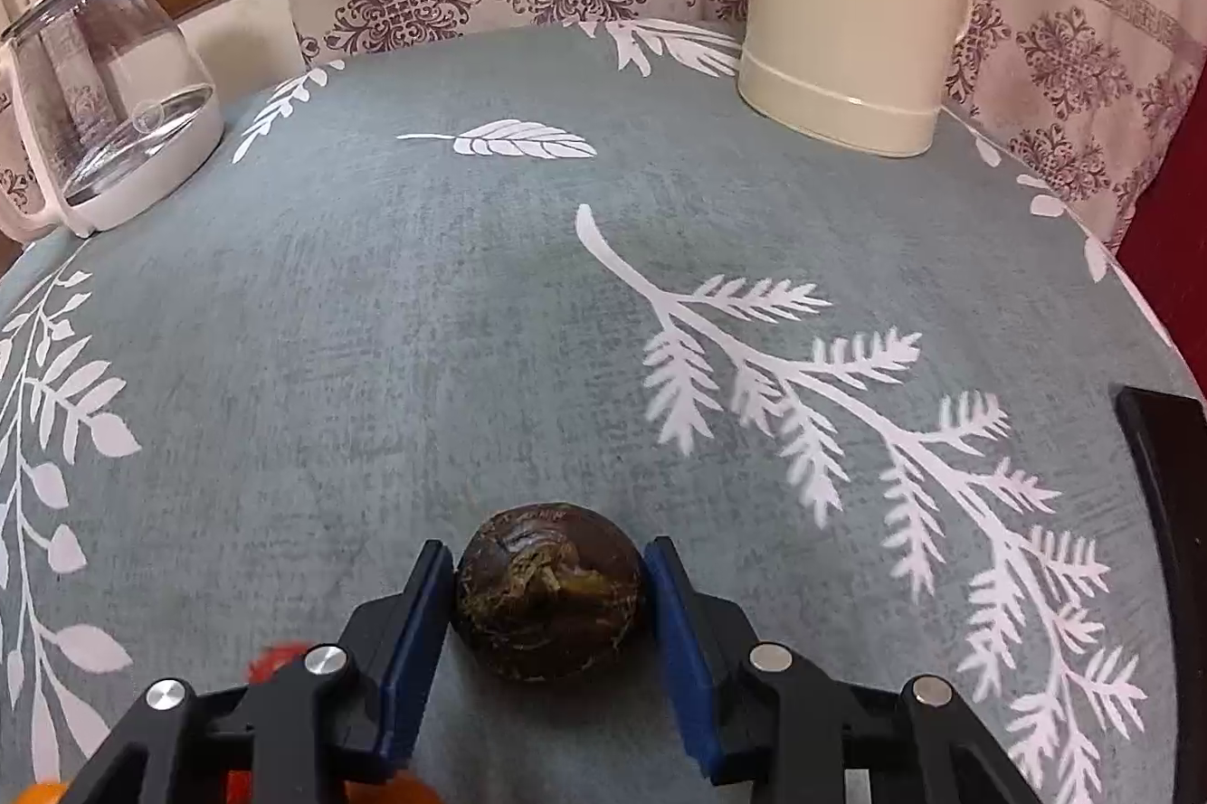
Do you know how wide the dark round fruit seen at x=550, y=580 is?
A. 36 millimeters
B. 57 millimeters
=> A
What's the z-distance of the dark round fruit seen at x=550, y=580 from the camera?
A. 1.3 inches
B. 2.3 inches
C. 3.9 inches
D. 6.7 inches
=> C
